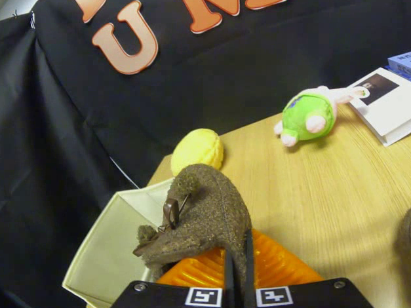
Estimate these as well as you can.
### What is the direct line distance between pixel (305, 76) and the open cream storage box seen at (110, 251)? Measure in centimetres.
77.7 cm

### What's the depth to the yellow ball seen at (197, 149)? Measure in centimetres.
54.7 cm

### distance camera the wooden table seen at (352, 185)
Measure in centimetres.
30.0 cm

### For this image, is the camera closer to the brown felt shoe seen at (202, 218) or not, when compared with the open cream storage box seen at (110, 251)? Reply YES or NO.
YES

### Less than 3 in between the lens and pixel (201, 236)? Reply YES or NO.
NO

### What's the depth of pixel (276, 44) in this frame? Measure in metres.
0.584 m

